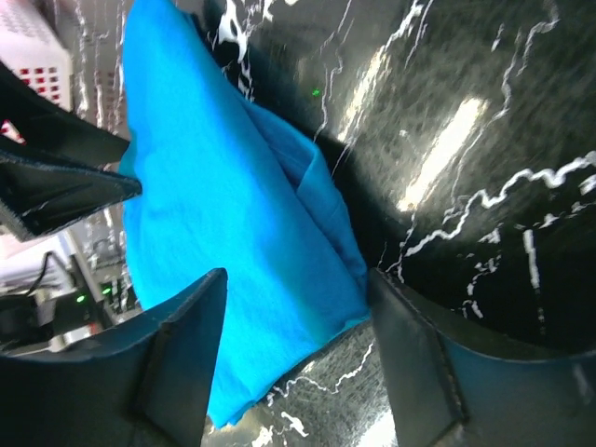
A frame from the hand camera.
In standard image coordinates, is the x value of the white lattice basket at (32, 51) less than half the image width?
Yes.
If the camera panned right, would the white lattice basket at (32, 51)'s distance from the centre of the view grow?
Yes.
